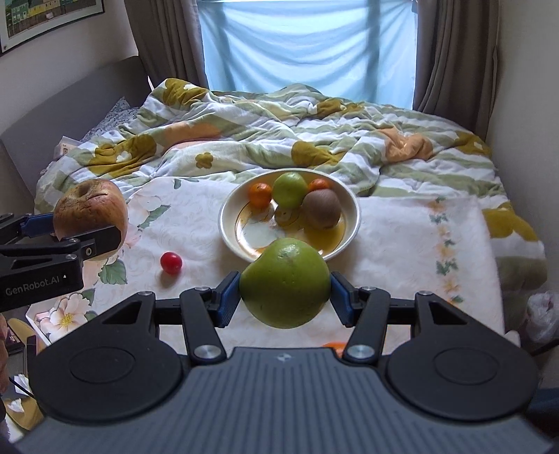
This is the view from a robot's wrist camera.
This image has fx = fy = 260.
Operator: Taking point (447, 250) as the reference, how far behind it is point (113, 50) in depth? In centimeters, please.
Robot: 79.7 centimetres
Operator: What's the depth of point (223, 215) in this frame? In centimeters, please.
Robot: 35.4 centimetres
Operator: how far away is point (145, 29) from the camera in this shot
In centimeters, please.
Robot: 114.5 centimetres
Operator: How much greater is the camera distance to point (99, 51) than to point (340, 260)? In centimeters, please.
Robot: 69.2 centimetres
